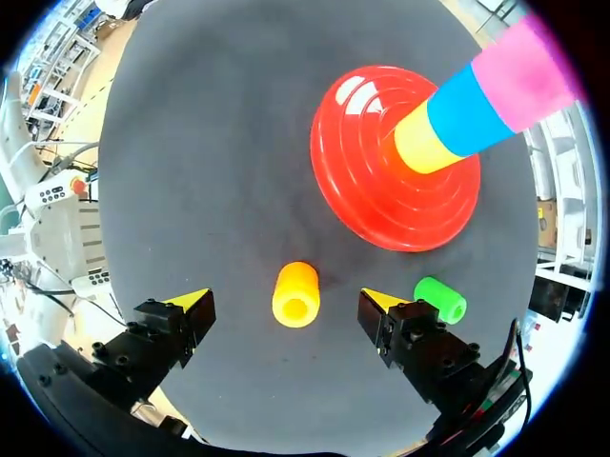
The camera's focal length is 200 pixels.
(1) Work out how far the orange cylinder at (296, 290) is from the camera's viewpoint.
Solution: 0.105 meters
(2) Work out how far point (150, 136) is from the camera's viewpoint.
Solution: 0.162 meters
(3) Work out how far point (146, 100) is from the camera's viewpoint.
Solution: 0.161 meters
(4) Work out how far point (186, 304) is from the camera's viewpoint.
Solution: 0.084 meters
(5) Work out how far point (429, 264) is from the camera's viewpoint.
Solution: 0.150 meters
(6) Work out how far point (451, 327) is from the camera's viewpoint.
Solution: 0.152 meters
